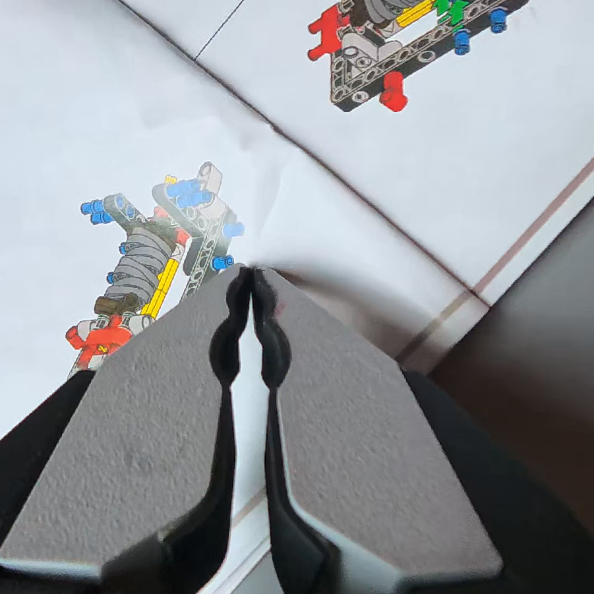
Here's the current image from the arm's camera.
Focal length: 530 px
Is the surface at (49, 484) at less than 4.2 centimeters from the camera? No
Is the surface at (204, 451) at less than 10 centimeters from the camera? Yes
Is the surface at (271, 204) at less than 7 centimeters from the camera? No
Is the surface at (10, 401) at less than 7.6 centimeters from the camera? No
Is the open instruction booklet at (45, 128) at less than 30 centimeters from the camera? Yes
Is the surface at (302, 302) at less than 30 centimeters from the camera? Yes
